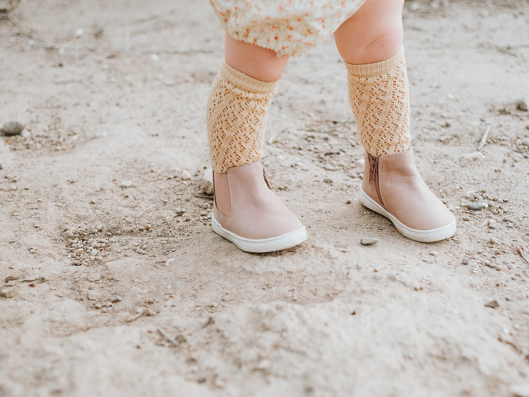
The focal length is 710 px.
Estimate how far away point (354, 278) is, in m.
0.757
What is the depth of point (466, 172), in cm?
100.2
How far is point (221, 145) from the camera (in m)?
0.819
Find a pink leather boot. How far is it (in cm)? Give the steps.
Pixel: (405, 197)
Opposite edges: (366, 158), (447, 237)
Apparent size = sqrt((447 - 366)^2 + (237 - 158)^2) = 113 px
Real size: about 13.9 cm
Distance from the camera = focal length * real size / apparent size = 710 * 13.9 / 113 = 87.3 cm
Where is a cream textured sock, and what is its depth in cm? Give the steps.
Pixel: (381, 104)
Opposite edges: (377, 62), (386, 153)
Apparent size = sqrt((386 - 377)^2 + (153 - 62)^2) = 91 px
Real size: about 10.8 cm
Distance from the camera = focal length * real size / apparent size = 710 * 10.8 / 91 = 84.3 cm
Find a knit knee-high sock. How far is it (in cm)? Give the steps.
Pixel: (236, 118)
Opposite edges: (224, 173), (243, 73)
Apparent size = sqrt((243 - 224)^2 + (173 - 73)^2) = 102 px
Real size: about 11.5 cm
Distance from the camera = focal length * real size / apparent size = 710 * 11.5 / 102 = 80.0 cm
